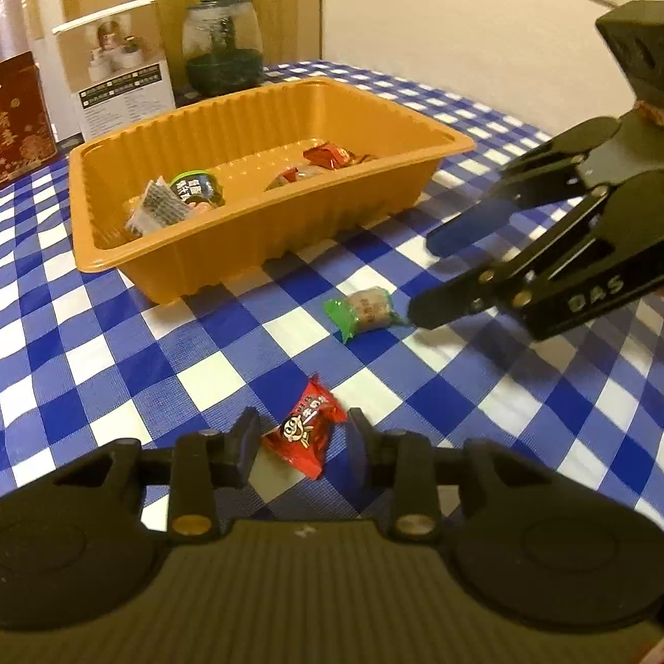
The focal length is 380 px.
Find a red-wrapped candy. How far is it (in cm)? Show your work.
Pixel: (307, 434)
Edge pixels: (286, 463), (337, 399)
Apparent size = √((337 − 286)² + (463 − 399)²) = 82 px
True size ≈ 3.5 cm
Depth = focal length × true size / apparent size = 380 × 3.5 / 82 = 16.2 cm
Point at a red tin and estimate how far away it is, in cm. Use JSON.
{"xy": [6, 123], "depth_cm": 31.8}
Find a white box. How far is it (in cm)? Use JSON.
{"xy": [116, 72], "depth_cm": 35.5}
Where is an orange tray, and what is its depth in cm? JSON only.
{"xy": [437, 136], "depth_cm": 25.7}
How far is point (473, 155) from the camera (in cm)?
36.7
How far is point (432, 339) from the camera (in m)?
0.206
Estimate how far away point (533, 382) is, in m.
0.182
